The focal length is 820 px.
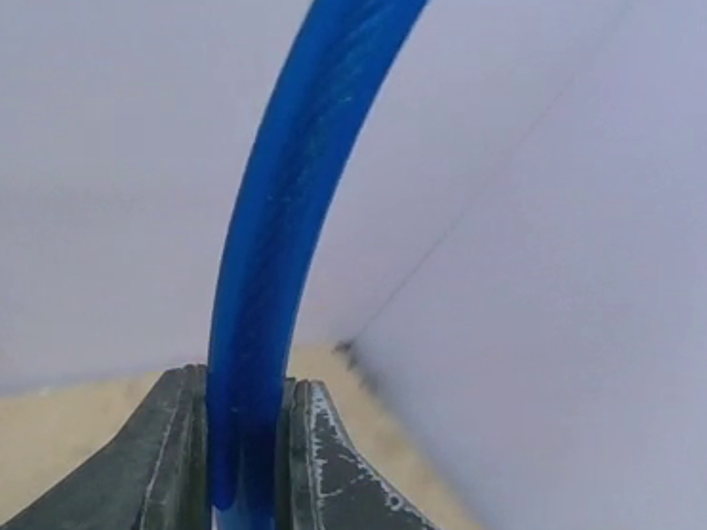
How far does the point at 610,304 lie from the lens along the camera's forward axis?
2.878 feet

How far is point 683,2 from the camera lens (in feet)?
2.700

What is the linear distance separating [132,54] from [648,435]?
2.104 feet

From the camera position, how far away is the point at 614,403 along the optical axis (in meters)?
0.877

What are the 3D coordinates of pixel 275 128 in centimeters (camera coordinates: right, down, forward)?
(-1.0, -1.7, 9.9)

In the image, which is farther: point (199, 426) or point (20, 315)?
point (20, 315)

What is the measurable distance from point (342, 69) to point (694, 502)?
33.40 inches

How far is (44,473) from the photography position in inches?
24.51

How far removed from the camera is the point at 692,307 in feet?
2.724

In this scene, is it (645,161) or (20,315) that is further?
(645,161)

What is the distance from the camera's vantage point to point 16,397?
25.84 inches

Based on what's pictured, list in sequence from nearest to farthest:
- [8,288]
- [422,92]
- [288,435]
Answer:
[288,435], [8,288], [422,92]

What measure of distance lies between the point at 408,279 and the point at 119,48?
0.599 m

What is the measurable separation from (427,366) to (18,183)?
61.2cm

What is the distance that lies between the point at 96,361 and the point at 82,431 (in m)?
0.067

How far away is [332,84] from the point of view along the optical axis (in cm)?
9.6

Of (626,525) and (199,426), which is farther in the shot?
(626,525)

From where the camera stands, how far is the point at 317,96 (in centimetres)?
9.6

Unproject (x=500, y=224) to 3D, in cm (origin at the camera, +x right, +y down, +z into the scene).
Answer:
(16.5, -4.7, 95.0)

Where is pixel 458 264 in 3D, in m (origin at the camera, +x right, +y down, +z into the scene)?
(0.121, -0.002, 0.983)

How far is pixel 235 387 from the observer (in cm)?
11.4

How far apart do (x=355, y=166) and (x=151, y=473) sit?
66.4 cm

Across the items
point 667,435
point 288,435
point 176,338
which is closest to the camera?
point 288,435
